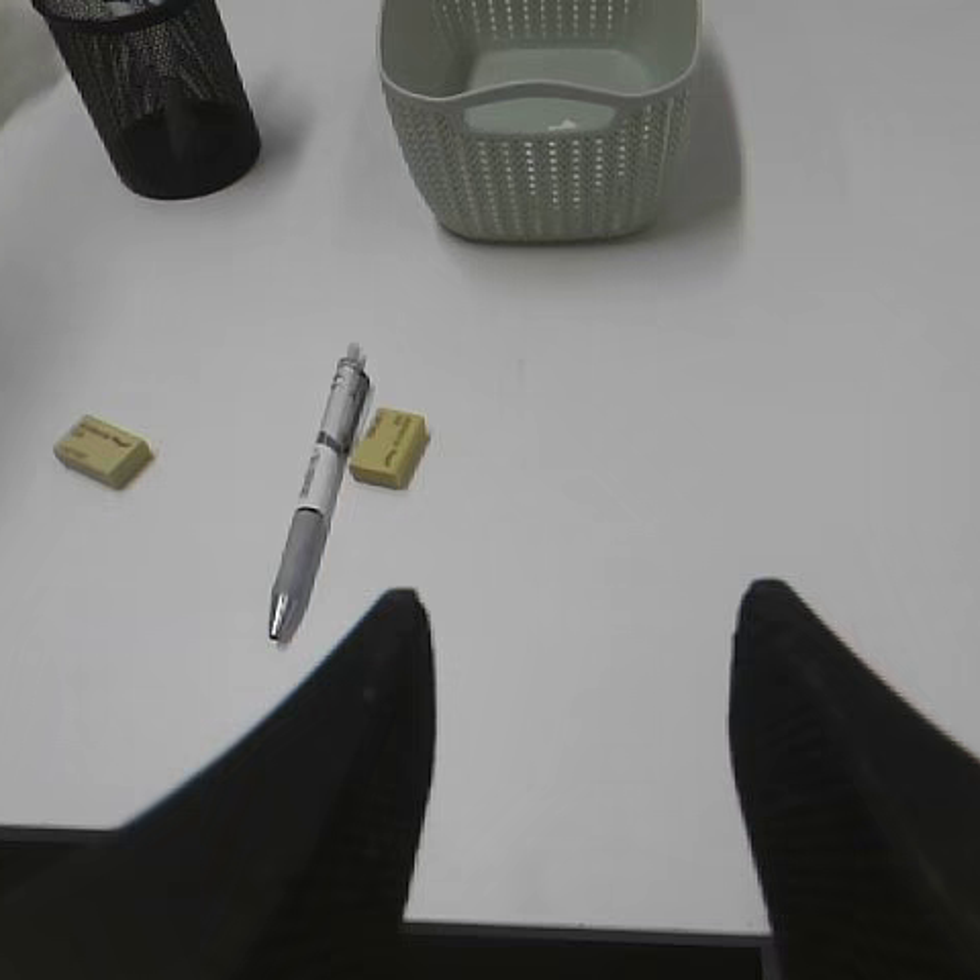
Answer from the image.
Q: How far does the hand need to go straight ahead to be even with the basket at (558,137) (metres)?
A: 0.35 metres
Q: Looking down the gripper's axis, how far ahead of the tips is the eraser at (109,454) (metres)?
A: 0.28 metres
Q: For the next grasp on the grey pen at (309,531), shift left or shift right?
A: Left
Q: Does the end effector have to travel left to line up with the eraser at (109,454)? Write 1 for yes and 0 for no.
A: 1
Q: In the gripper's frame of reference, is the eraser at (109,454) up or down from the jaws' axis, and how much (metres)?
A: 0.10 metres down
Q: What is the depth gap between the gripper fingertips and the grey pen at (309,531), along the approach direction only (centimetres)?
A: 24 centimetres
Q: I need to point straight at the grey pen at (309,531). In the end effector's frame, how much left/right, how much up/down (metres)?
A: 0.10 metres to the left; 0.11 metres down
